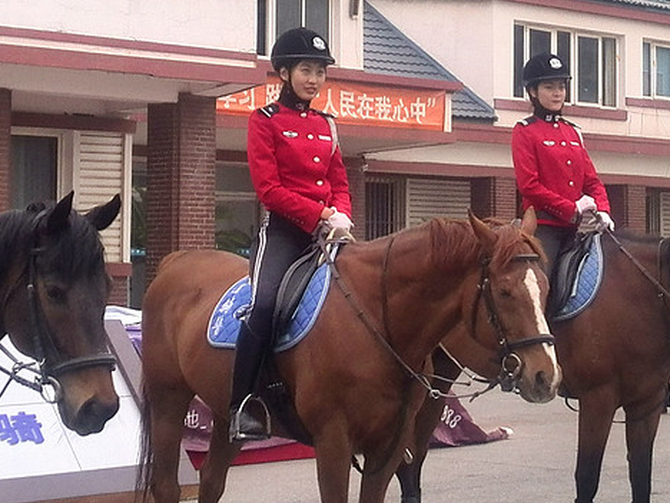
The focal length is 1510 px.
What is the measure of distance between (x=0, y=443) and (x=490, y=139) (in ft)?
65.5

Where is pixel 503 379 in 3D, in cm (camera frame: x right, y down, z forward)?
(80, 61, 721)

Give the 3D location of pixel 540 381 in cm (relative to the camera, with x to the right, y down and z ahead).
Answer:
(93, 59, 681)

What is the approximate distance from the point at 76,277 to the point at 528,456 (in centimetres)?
940

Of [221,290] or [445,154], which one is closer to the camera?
[221,290]

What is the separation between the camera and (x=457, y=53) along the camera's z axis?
105 feet

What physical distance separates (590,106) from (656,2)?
6.97m

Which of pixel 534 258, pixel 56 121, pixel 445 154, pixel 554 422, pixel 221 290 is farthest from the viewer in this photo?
pixel 445 154

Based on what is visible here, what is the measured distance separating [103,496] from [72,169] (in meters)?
10.9

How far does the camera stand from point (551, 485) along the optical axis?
12.8 m

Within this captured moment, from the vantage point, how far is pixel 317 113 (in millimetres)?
8677

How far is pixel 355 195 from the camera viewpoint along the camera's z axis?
2971 centimetres

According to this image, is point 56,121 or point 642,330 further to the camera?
point 56,121

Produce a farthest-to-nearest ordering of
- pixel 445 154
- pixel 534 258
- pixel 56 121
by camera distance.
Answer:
pixel 445 154 → pixel 56 121 → pixel 534 258

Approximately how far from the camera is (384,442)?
7339mm

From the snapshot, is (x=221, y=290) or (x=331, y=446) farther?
(x=221, y=290)

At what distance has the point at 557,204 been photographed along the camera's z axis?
9675 mm

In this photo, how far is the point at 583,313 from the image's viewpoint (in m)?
9.17

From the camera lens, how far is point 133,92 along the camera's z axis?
21.3 metres

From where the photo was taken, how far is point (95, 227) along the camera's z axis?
237 inches

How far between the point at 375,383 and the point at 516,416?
1178cm

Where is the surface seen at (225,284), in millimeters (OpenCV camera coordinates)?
(-634, 189, 8944)

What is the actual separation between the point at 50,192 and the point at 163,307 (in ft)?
46.3
